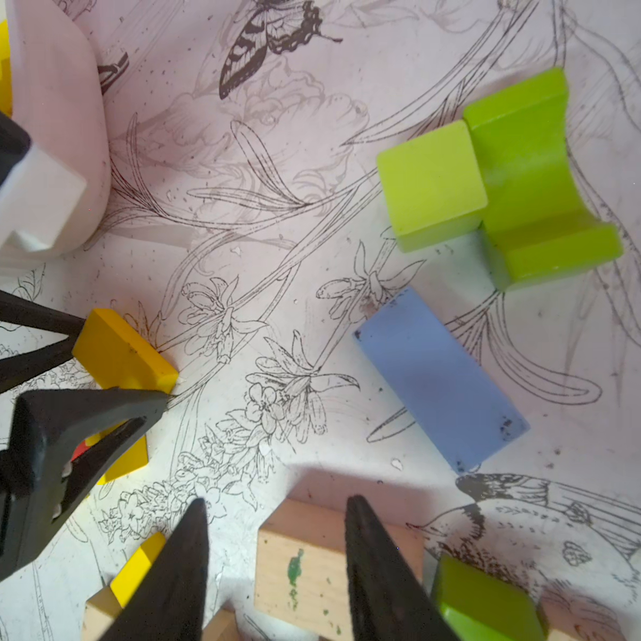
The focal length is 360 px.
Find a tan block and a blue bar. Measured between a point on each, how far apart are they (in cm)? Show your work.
Tan block: pixel (298, 560), depth ≈ 13.4 cm
Blue bar: pixel (438, 377), depth ≈ 13.1 cm
Offset in the image plane ≈ 8.1 cm
Depth offset = 13.4 - 13.1 = 0.3 cm
Straight-line distance = √(offset in the image plane² + depth offset²) = √(8.1² + 0.3²) = 8.1 cm
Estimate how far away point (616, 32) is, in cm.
12.9
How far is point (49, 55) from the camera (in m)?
0.180
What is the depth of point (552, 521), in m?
0.128
